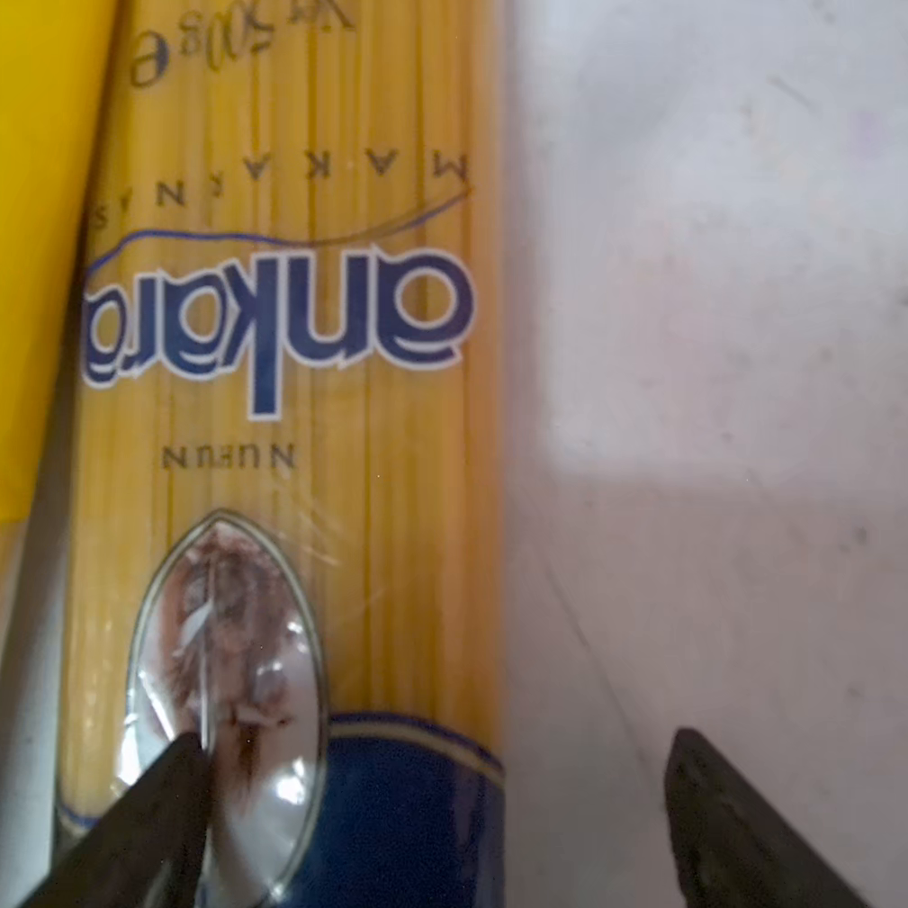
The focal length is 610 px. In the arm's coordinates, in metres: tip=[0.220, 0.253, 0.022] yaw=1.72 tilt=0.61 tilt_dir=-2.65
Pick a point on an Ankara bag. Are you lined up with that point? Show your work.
Ankara bag: pixel (292, 303)
Where the gripper would land, going straight down: (438, 767)
Error right in the image ≈ -0.021 m
Error up in the image ≈ 0.067 m
Image right, in the arm's axes = (cos(yaw), sin(yaw)) = (cos(1.72), sin(1.72)) = (-0.149, 0.989)
Image up, in the arm's axes = (-sin(yaw), cos(yaw)) = (-0.989, -0.149)
Move = error right · image right + error up · image up = -0.021 · (-0.149, 0.989) + 0.067 · (-0.989, -0.149) = (-0.063, -0.031) m
Target = tip + move = (0.220, 0.253) + (-0.063, -0.031) = (0.157, 0.222) m
Length of the move = √((-0.063)² + (-0.031)²) = 0.070 m
Lined up (within 0.02 m)? 0.070 ≥ 0.02, so no
